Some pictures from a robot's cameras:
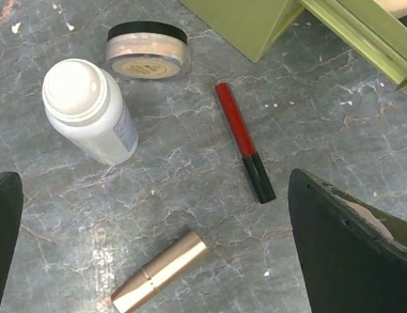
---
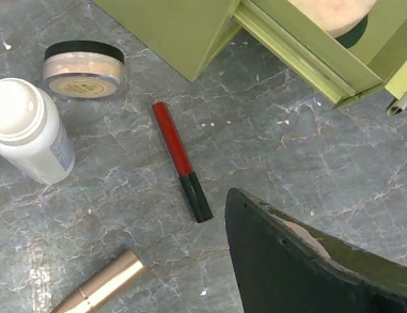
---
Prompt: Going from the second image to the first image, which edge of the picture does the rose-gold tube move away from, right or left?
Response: Left

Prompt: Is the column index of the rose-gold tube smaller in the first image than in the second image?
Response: No

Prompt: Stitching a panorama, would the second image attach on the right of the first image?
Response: Yes

